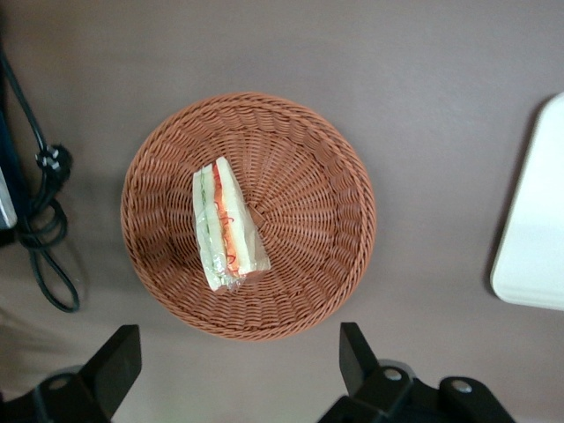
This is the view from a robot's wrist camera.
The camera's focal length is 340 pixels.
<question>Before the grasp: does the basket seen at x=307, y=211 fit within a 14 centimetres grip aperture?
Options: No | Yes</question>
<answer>No</answer>
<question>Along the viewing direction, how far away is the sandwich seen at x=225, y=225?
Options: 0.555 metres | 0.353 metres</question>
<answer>0.353 metres</answer>
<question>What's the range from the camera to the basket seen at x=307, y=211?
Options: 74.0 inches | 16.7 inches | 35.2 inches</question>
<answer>16.7 inches</answer>
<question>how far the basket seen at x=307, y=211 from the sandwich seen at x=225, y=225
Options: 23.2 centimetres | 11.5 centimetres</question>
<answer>11.5 centimetres</answer>
